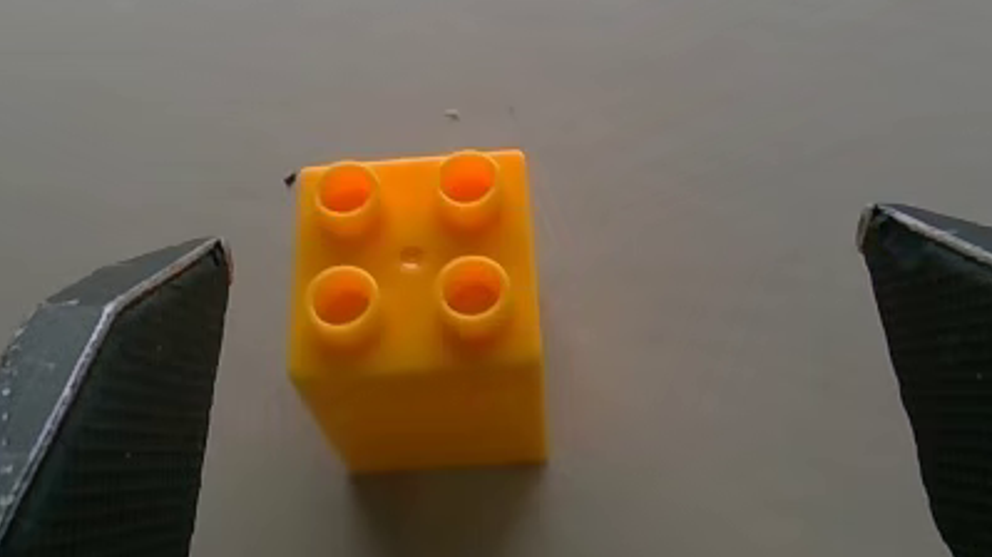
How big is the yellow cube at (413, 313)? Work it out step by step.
Actual size ≈ 4.8 cm
Edge pixels: (404, 159), (423, 469)
Size in the image = sqrt((423 - 404)^2 + (469 - 159)^2) = 311 px
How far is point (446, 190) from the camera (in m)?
0.131
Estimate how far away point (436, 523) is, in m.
0.148
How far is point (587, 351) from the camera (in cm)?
16.1
